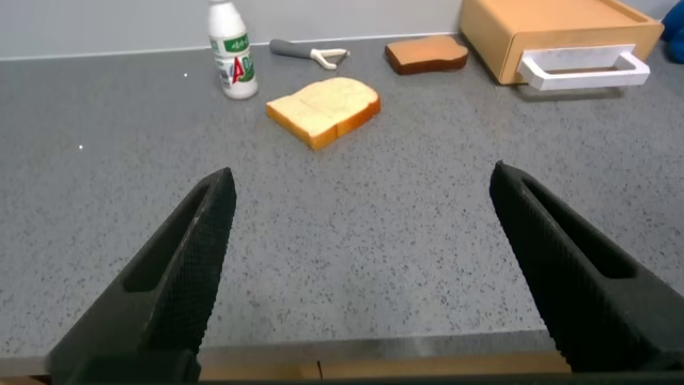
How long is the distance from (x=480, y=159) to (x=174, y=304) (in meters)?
0.382

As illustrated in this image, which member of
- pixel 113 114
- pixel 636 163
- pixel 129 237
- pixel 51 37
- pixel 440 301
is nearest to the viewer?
pixel 440 301

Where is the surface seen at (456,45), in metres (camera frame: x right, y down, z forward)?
(0.195, -0.234, 0.553)

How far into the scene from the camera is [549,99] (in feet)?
1.553

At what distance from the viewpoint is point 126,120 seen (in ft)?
1.595

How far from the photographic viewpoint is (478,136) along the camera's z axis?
423 millimetres

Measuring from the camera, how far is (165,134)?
45.8cm

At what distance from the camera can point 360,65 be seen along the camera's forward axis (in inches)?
22.52

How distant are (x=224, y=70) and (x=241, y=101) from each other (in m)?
0.049

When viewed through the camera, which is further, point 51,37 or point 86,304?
point 51,37

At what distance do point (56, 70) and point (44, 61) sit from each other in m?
0.061

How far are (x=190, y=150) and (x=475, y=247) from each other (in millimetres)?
345

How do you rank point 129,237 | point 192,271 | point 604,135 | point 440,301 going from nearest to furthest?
point 192,271, point 440,301, point 129,237, point 604,135

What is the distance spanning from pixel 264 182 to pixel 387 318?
19.8 cm

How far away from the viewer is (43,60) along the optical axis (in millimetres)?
652

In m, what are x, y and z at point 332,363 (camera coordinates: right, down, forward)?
(-0.002, 0.133, 0.266)

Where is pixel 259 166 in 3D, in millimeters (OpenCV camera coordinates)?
(-89, -29, 402)

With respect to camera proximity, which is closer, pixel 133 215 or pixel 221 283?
pixel 221 283

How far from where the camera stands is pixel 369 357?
26.4 cm

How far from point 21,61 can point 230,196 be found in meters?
0.818

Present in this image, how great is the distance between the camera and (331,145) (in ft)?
1.385

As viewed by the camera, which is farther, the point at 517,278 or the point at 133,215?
the point at 133,215

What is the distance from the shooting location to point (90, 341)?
0.062m
